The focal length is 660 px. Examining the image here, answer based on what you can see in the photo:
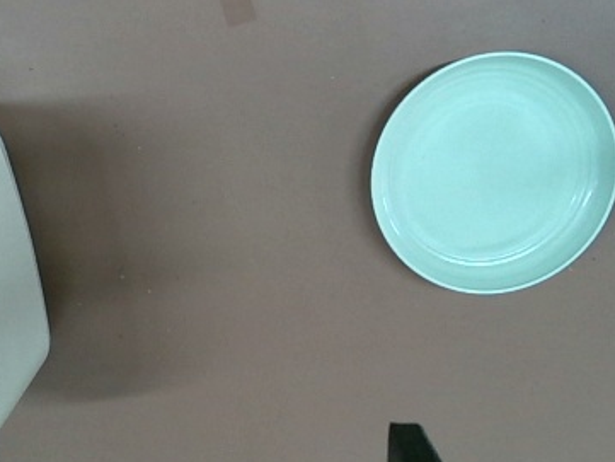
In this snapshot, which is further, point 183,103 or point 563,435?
point 563,435

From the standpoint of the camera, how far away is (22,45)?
0.509m

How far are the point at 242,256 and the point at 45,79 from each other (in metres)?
0.224

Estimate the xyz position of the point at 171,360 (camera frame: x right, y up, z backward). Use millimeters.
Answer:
(-125, -118, -602)

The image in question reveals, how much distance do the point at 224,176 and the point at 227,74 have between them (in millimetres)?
86

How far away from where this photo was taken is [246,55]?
0.526 meters

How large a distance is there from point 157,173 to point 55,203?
0.308 ft

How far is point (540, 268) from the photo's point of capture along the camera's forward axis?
0.581 metres

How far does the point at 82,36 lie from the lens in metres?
0.511

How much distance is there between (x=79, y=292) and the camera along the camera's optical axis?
57.5cm

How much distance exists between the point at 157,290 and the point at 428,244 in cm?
23.8

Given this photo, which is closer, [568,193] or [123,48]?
[123,48]

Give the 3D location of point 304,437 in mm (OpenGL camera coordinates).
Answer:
(-5, -193, -634)

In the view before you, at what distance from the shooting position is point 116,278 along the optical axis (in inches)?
22.60

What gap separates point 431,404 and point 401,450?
51.2 centimetres

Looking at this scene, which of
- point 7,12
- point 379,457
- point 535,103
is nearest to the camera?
point 7,12

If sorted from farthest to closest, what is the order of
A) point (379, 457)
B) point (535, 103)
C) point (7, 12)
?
1. point (379, 457)
2. point (535, 103)
3. point (7, 12)

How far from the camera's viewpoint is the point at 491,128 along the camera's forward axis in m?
0.551

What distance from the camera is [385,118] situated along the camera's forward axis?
549 mm

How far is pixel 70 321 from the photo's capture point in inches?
22.96

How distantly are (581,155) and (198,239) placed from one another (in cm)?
32.5

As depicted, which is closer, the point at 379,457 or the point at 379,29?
the point at 379,29

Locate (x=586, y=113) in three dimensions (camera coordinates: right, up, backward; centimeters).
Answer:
(22.2, 9.5, -54.7)
